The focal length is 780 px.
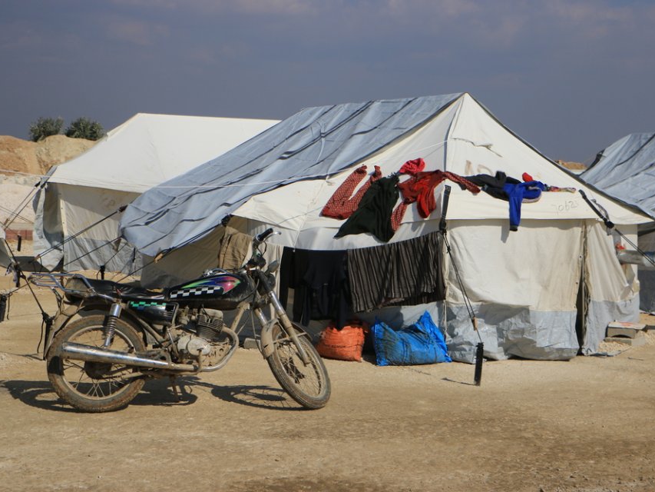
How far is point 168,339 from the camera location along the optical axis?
18.6 ft

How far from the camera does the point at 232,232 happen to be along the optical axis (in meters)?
9.20

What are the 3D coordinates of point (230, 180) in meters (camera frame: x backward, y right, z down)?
(-11.01, -1.36, -0.92)

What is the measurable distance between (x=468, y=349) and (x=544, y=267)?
4.22 ft

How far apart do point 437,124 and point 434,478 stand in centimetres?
657

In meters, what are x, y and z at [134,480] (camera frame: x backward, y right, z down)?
(-4.14, -1.02, 1.24)

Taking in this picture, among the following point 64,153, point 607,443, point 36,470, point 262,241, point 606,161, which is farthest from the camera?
point 64,153

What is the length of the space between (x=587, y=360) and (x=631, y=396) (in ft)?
5.83

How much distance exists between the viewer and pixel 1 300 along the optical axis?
30.3 ft

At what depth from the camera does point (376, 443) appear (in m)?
4.95

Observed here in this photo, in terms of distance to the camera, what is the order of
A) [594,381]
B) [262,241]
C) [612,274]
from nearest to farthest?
[262,241] → [594,381] → [612,274]

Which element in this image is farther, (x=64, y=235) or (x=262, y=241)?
(x=64, y=235)

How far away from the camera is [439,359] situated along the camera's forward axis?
801 cm

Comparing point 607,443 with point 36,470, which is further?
point 607,443

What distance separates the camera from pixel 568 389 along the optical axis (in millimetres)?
6921

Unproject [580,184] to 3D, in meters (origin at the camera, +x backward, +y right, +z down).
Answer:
(-9.82, 3.20, -0.78)

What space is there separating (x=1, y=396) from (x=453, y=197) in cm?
476

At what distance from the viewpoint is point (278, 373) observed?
18.7ft

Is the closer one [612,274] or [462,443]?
[462,443]

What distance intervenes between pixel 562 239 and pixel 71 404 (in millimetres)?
5495

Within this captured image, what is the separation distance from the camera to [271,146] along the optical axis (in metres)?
12.2

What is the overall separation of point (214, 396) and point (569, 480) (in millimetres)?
2952

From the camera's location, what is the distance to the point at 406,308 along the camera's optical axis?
8.36 meters
